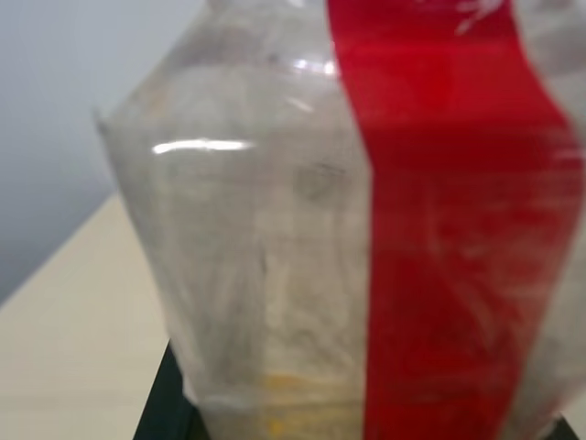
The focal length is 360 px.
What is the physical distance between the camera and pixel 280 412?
0.222 feet

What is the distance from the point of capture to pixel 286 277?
0.698ft
